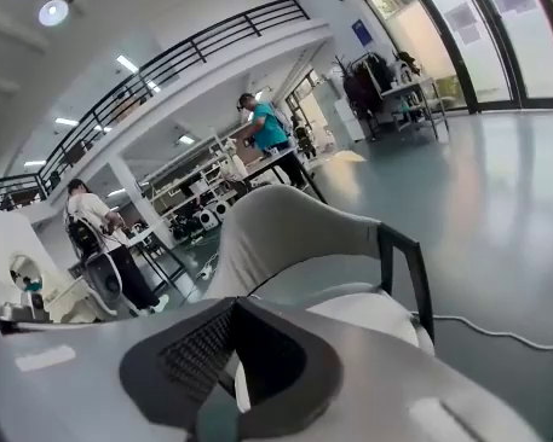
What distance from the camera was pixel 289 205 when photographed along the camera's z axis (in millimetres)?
539

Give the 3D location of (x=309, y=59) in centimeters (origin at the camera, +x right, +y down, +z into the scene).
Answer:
(103.7, -418.4, 385.1)

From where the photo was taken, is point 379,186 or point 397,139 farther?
point 397,139

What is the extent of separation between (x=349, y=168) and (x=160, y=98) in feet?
11.304

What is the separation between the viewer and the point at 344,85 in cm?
285.5

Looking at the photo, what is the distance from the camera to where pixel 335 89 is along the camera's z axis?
350.7cm

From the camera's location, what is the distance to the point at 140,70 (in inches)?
89.54

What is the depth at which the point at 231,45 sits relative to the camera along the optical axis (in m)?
2.647

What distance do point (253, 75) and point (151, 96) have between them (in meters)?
2.304

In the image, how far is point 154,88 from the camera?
2.589 metres

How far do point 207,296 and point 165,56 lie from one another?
4.344m

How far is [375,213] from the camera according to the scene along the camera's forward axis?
58.81 inches

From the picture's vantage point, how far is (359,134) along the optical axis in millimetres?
3623

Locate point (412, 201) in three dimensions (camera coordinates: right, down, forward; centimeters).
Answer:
(109.0, -14.2, 134.1)

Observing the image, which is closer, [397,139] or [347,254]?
[347,254]

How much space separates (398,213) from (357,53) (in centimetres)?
344.8

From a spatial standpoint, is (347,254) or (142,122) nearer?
(347,254)

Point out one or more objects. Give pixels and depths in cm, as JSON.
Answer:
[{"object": "cushion", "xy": [373, 317], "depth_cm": 40.6}, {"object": "backrest", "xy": [288, 224], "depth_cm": 55.3}]
